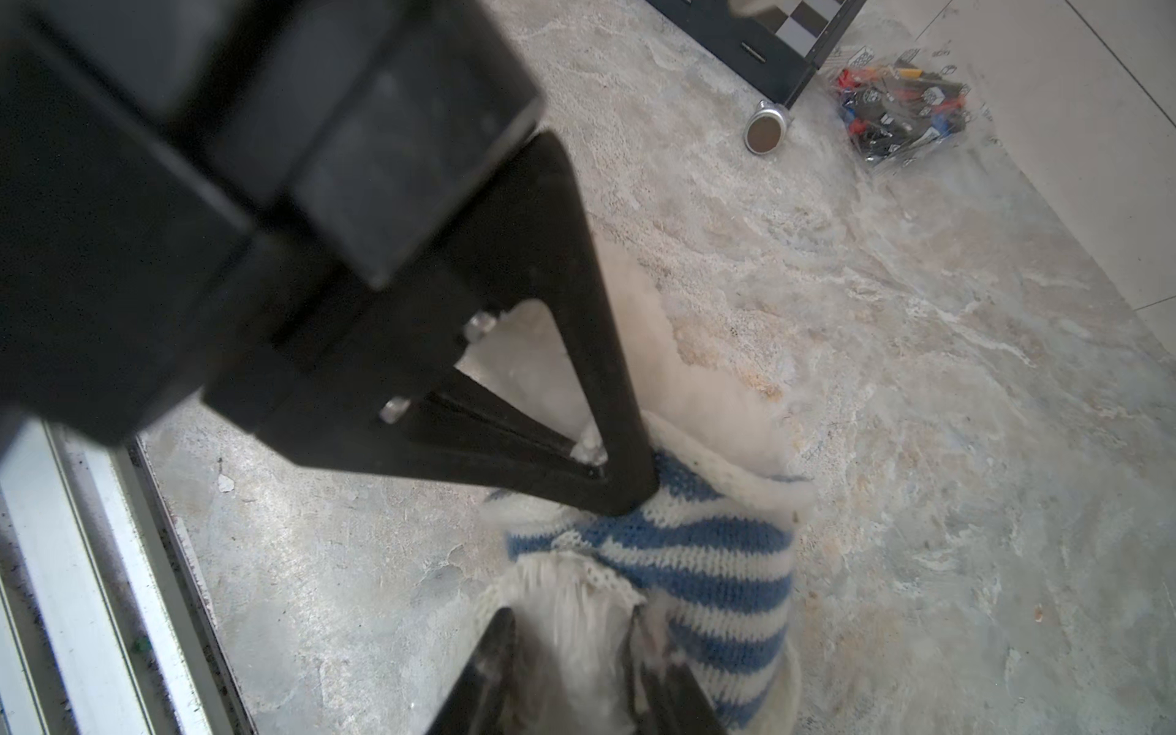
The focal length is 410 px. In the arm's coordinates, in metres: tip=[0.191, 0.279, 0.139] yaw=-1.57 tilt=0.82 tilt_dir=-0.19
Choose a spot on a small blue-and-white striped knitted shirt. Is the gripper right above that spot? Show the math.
Small blue-and-white striped knitted shirt: pixel (696, 547)
Spot straight below the gripper: (561, 633)
Gap right in the picture ≈ 0.034 m
Gap up in the picture ≈ 0.017 m
Picture right, in the arm's axes = (cos(yaw), sin(yaw)) = (cos(-1.57), sin(-1.57)) = (0.001, -1.000)
Picture up, in the arm's axes = (-sin(yaw), cos(yaw)) = (1.000, 0.001)
Move = gap right × picture right + gap up × picture up = 0.034 × (0.001, -1.000) + 0.017 × (1.000, 0.001) = (0.017, -0.034) m
Target = tip + move = (0.191, 0.279) + (0.017, -0.034) = (0.208, 0.245) m
Distance to move = √(0.017² + (-0.034)²) = 0.038 m
Lined up (within 0.02 m)? 0.038 ≥ 0.02, so no
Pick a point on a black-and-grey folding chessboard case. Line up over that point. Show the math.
Black-and-grey folding chessboard case: pixel (773, 47)
Spot straight below the gripper: (561, 633)
Gap right in the picture ≈ 0.186 m
Gap up in the picture ≈ 0.363 m
Picture right, in the arm's axes = (cos(yaw), sin(yaw)) = (cos(-1.57), sin(-1.57)) = (0.001, -1.000)
Picture up, in the arm's axes = (-sin(yaw), cos(yaw)) = (1.000, 0.001)
Move = gap right × picture right + gap up × picture up = 0.186 × (0.001, -1.000) + 0.363 × (1.000, 0.001) = (0.363, -0.186) m
Target = tip + move = (0.191, 0.279) + (0.363, -0.186) = (0.554, 0.093) m
Distance to move = √(0.363² + (-0.186)²) = 0.408 m
Lined up already (within 0.02 m)? 0.408 ≥ 0.02, so no
